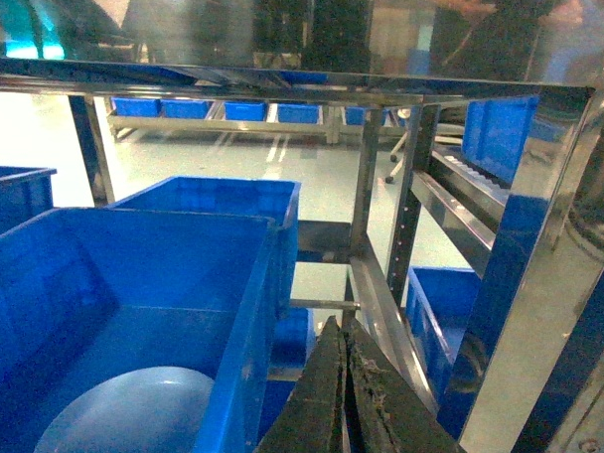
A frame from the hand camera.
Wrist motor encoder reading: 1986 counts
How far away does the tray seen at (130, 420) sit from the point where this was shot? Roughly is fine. Approximately 42 centimeters.
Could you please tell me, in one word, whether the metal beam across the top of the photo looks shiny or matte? Shiny
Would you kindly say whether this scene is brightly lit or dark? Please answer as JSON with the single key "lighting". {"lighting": "brightly lit"}
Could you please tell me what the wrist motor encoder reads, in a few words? It reads 1986 counts.
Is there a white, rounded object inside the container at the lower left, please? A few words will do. Yes, there is.
